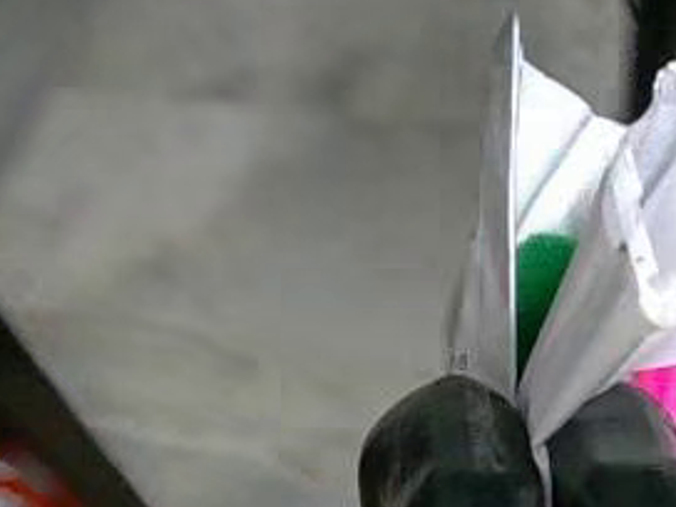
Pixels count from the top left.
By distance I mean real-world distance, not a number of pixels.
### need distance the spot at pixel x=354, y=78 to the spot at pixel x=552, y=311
About 38.7 inches apart.

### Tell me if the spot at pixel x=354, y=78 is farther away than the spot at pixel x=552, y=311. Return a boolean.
true

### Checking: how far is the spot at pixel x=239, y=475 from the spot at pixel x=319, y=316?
Just about 6.2 inches.

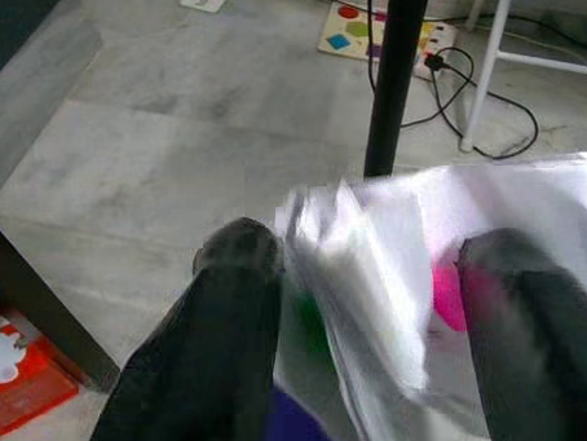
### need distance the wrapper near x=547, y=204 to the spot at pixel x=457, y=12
About 47.3 inches apart.

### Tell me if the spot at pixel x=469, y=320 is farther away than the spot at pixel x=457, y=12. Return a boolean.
false

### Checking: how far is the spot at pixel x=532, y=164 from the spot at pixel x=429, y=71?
Just about 40.8 inches.

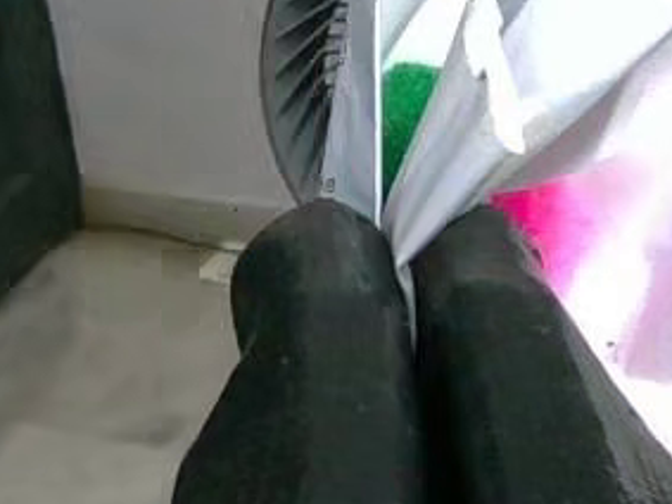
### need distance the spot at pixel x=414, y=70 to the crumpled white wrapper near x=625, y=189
About 1.2 inches apart.

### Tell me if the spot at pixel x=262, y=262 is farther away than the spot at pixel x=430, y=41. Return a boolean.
false

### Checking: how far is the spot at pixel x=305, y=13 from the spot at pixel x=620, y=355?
Just about 16.3 inches.

